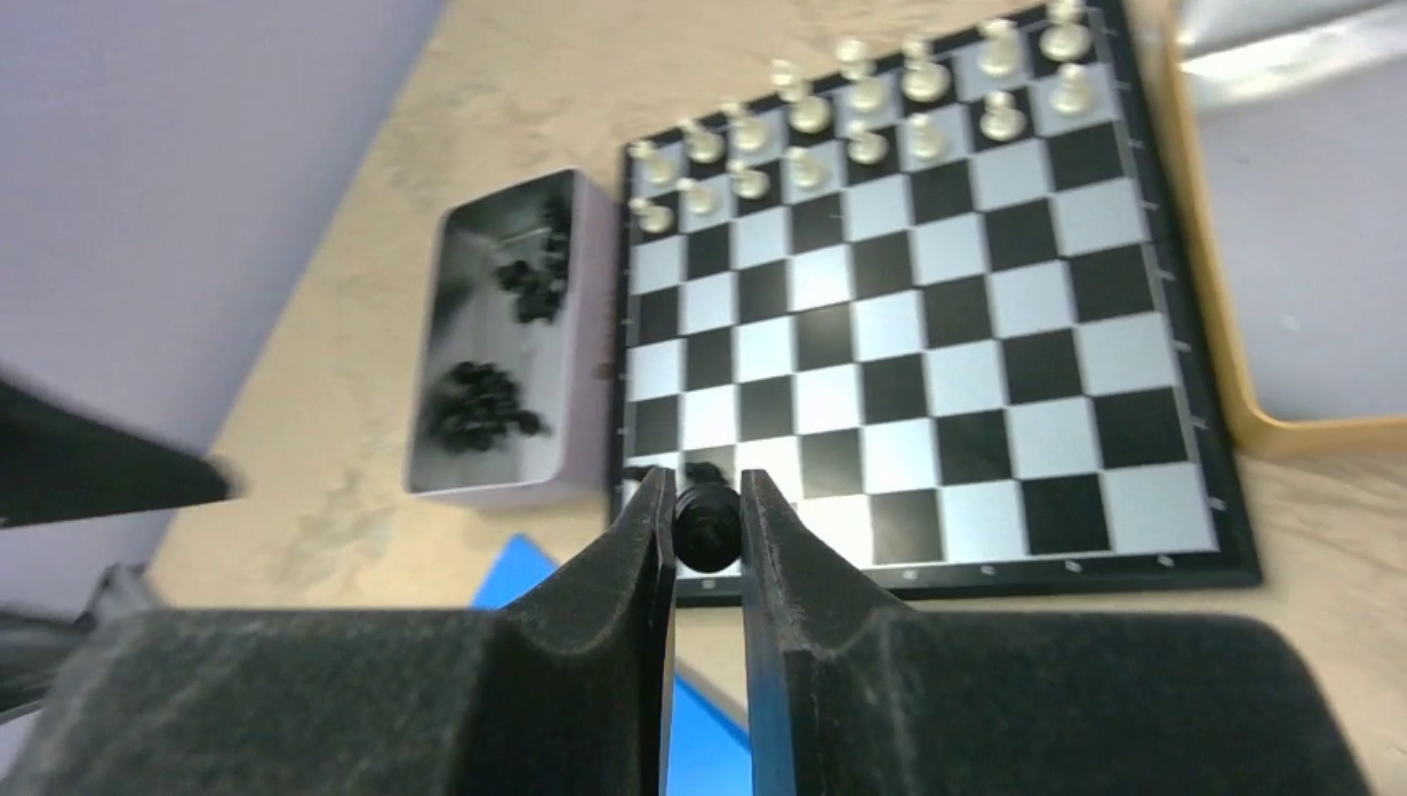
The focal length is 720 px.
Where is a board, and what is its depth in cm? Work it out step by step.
Position in the image: (911, 332)
Edges: (614, 420), (1192, 284)
Size in pixels = sqrt((1192 - 614)^2 + (420 - 284)^2) = 594 px
True size ≈ 27.5 cm
Depth = focal length * true size / size in pixels = 720 * 27.5 / 594 = 33.3 cm
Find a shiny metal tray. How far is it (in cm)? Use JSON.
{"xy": [1281, 100], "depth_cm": 30.2}
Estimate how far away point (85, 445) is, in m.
0.186
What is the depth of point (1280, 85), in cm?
30.4
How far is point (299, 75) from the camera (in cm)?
57.1
